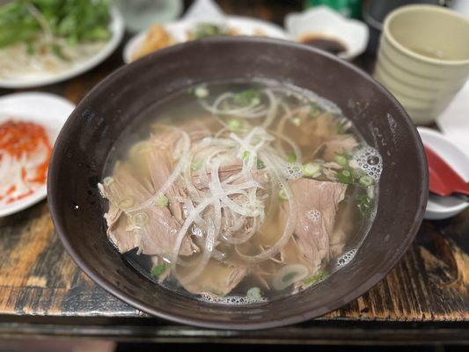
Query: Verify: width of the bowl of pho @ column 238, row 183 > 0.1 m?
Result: yep
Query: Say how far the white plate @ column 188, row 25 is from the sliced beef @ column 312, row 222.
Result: Just about 0.259 m.
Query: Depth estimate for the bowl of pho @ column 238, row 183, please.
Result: The camera is 0.362 m from the bowl of pho @ column 238, row 183.
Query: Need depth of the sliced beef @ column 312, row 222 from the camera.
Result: The depth is 0.354 m.
